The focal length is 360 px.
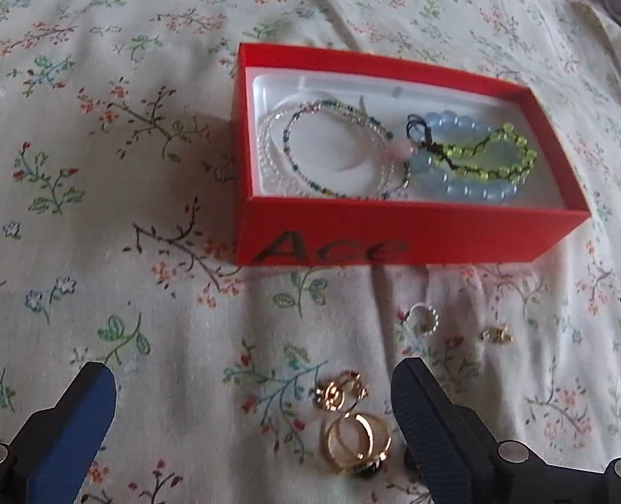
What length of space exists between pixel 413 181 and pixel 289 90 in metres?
0.07

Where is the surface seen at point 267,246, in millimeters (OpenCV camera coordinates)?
(-18, -2, 182)

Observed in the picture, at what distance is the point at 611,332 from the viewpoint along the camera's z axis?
0.24 metres

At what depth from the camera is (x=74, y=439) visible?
78 millimetres

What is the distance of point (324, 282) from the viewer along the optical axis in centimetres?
20.4

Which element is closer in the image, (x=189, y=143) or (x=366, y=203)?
(x=366, y=203)

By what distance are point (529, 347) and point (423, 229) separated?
9.8 centimetres

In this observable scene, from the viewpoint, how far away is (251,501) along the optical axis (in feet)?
0.49

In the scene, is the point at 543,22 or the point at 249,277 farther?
the point at 543,22

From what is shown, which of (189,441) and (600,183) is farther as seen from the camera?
(600,183)

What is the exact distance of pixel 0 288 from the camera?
0.492 ft

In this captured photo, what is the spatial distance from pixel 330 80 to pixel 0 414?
219 mm

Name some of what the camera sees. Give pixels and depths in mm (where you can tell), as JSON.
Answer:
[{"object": "blue bead bracelet", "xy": [477, 191]}, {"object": "green bead bracelet", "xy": [505, 156]}, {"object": "clear bead bracelet", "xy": [313, 150]}, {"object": "small silver ring", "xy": [423, 319]}, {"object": "red box", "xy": [406, 249], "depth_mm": 201}]

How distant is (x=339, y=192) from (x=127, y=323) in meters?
0.11

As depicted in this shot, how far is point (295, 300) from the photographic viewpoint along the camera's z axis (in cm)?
19.5

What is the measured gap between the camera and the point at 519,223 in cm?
18.9

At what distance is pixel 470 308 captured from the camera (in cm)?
21.2

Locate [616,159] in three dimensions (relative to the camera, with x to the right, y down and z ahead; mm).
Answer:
(307, -88, 338)
